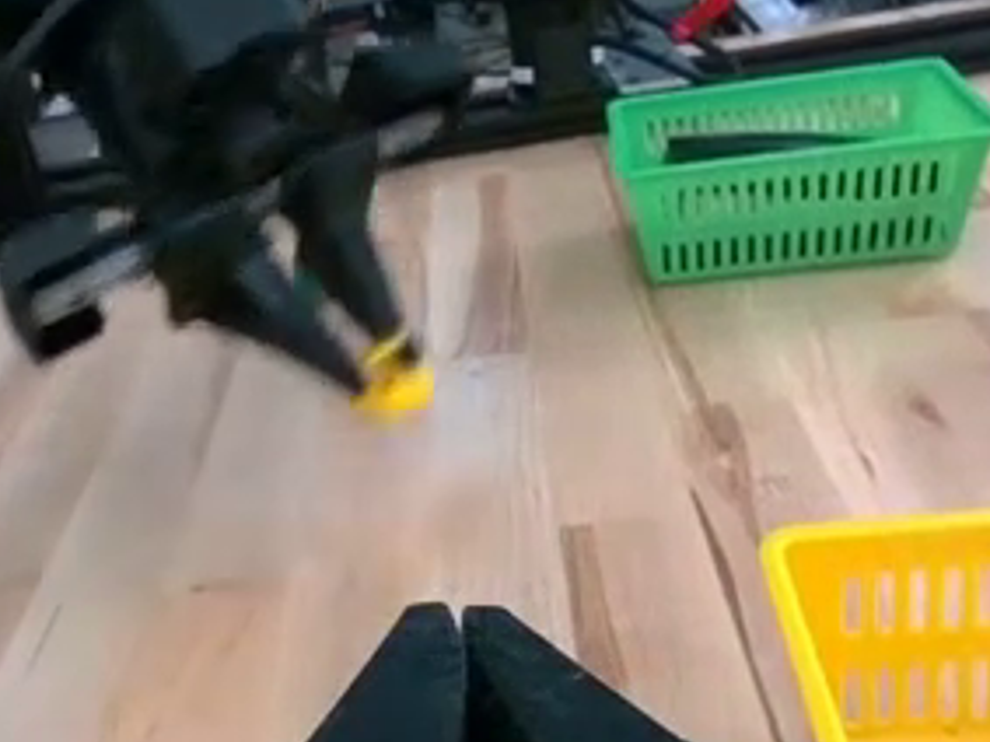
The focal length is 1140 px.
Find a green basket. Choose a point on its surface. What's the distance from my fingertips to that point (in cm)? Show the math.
Where the fingertips would meet: at (481, 673), depth ≈ 10.9 cm
Green basket: at (823, 204), depth ≈ 46.3 cm
Ahead = object depth - fingertip depth = 46.3 - 10.9 = 35.4 cm
Right of the fingertips ≈ 17.5 cm
Down from the fingertips ≈ -13.0 cm
Distance = sqrt(ahead^2 + right^2 + down^2) = sqrt(35.4^2 + 17.5^2 + (-13.0)^2) = 41.6 cm
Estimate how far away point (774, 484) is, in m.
0.36
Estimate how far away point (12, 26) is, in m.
0.36
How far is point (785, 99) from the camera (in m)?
0.54
